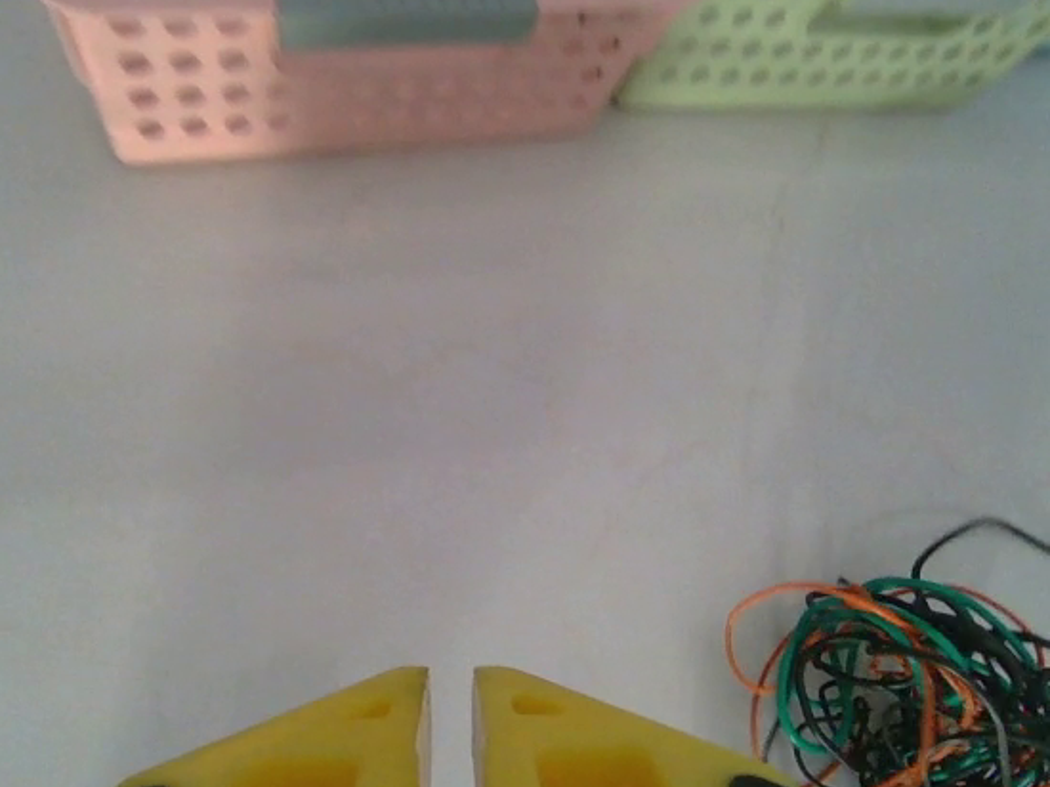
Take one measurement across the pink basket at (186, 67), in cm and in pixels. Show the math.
True size ≈ 18.9 cm
Opposite edges: (73, 65), (630, 65)
Size in the image = 630 − 73 = 557 px
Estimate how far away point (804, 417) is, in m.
0.30
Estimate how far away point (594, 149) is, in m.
0.32
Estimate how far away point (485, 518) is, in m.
0.26
